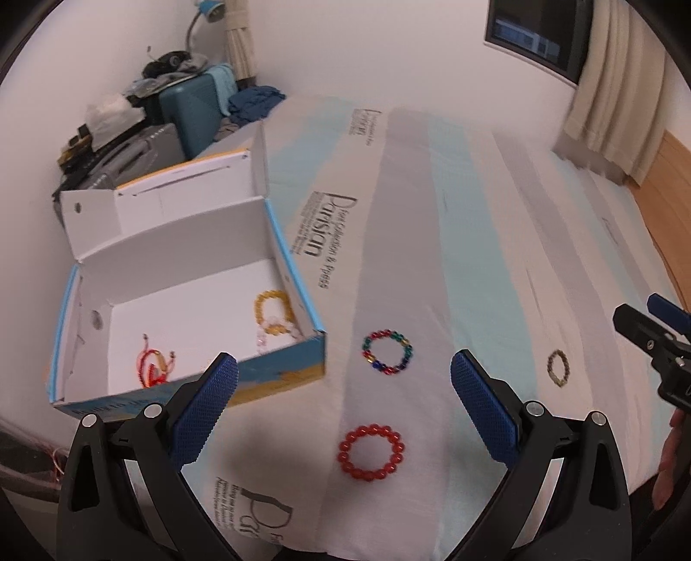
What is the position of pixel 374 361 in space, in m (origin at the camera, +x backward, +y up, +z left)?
(-0.332, -0.100, -0.040)

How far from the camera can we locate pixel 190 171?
48.0 cm

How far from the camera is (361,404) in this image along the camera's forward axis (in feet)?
0.986

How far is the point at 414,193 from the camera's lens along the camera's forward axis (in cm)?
59.9

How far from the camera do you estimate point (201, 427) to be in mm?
73

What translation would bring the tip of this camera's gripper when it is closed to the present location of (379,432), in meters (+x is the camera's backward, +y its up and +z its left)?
(-0.145, -0.141, -0.044)

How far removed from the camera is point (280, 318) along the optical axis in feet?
1.201

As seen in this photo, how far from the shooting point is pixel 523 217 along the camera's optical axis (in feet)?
1.916

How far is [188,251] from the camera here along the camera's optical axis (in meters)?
0.359

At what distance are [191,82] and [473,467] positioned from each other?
122.7 centimetres

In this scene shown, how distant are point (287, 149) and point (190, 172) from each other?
12.91 inches

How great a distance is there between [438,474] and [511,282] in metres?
0.365

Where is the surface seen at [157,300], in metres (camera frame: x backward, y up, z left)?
(-0.367, -0.028, 0.311)

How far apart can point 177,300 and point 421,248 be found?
0.437 meters

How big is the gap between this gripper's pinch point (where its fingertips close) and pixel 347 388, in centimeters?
20.5

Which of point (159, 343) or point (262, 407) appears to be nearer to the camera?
point (262, 407)

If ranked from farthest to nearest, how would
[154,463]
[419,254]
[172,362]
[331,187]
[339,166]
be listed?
[339,166] > [331,187] > [419,254] > [172,362] > [154,463]

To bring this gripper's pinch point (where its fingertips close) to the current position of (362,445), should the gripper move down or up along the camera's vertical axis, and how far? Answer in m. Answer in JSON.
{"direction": "down", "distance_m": 0.155}

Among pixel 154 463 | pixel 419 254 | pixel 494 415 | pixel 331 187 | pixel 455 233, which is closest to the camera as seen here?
pixel 154 463

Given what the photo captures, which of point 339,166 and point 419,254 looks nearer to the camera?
point 419,254

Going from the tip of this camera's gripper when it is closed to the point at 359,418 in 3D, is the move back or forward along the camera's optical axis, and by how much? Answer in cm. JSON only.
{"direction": "forward", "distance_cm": 15.8}

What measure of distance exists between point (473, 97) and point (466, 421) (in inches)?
46.81

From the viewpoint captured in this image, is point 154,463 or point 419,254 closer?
point 154,463

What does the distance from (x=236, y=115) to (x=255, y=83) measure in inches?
10.69

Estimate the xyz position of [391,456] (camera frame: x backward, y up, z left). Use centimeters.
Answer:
(-26.0, -20.3, -5.6)

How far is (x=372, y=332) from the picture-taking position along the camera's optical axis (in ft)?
1.182

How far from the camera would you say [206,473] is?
0.744ft
